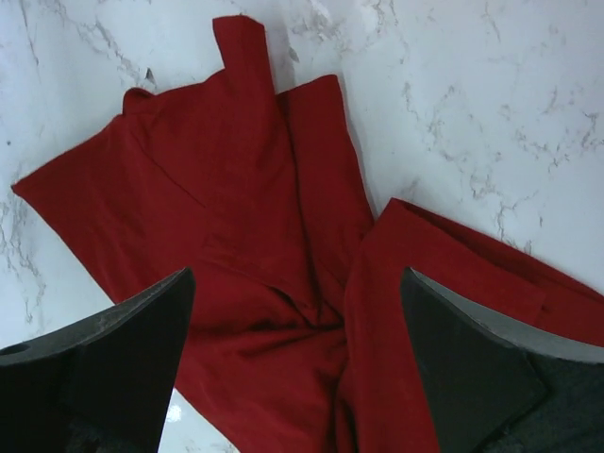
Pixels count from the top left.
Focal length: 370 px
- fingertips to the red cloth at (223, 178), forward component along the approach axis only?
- That'd be 134 mm.
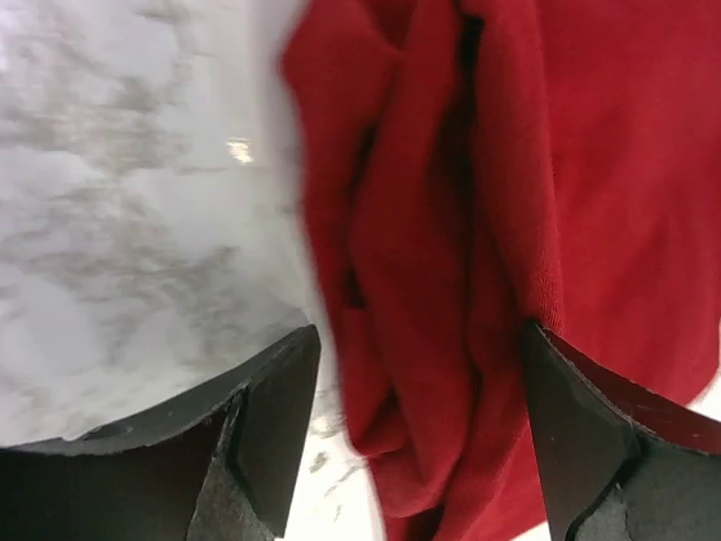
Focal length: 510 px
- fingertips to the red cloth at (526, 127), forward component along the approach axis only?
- That'd be 25 mm.
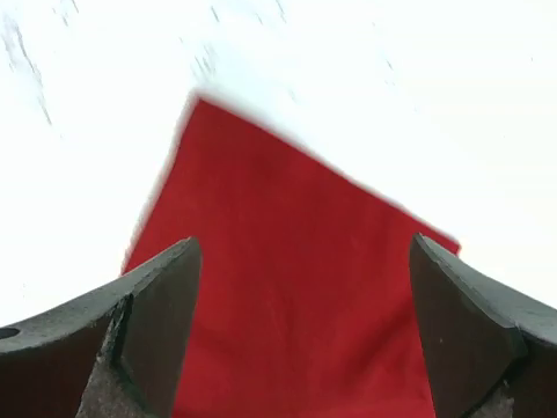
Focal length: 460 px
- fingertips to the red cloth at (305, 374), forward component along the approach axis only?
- That'd be 8 mm.
